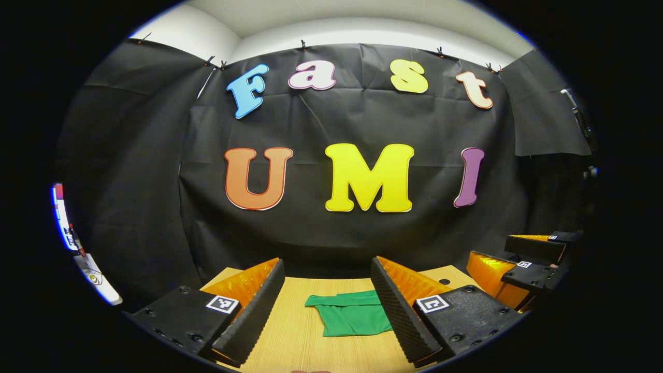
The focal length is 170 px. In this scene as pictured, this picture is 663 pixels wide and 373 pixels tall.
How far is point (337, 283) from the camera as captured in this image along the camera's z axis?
48.4 centimetres

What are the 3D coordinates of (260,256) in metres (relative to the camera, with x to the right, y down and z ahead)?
(-0.277, 0.305, 0.554)

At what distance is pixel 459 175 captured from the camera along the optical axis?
49.6 cm

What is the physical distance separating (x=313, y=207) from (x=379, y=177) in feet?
0.81

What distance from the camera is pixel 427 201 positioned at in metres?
0.52

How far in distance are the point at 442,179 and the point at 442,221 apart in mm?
187

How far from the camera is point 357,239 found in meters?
0.54

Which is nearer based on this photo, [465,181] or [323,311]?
[323,311]

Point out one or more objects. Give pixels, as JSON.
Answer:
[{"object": "green shirt", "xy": [352, 316]}, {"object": "light wooden table", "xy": [300, 342]}]

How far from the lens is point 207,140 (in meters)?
0.52

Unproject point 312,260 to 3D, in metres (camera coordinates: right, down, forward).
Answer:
(-0.071, 0.304, 0.552)

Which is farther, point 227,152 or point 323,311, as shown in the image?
point 227,152

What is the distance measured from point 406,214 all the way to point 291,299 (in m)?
0.50

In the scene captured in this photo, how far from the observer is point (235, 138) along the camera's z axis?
1.758ft

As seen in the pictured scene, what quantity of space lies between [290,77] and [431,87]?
24.46 inches

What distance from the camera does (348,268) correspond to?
554 mm

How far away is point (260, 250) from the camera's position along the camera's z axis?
0.55m
